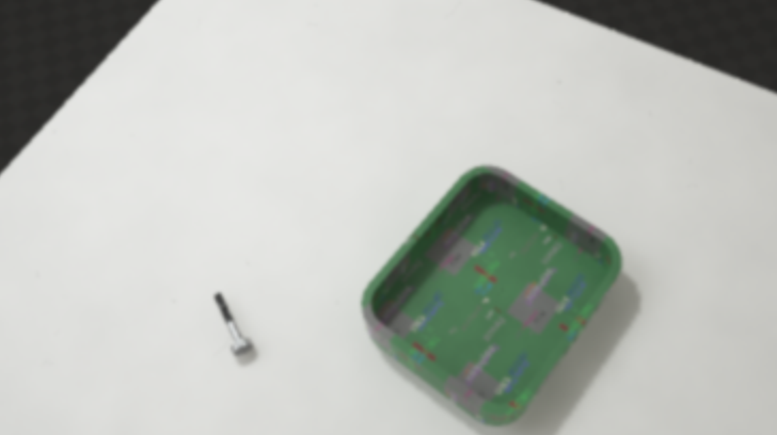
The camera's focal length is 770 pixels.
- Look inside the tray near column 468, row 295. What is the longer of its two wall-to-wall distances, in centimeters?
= 11.0
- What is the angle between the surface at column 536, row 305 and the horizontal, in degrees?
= 0
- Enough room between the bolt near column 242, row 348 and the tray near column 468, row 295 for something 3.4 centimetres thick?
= Yes.
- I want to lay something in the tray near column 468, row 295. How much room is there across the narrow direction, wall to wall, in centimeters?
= 9.3
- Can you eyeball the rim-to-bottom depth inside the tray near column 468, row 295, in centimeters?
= 2.2
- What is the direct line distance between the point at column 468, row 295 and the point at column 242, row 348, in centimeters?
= 12.6
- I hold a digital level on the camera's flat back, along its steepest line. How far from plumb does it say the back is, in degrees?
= 62
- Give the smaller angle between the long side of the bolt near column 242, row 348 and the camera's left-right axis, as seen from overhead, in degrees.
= 62
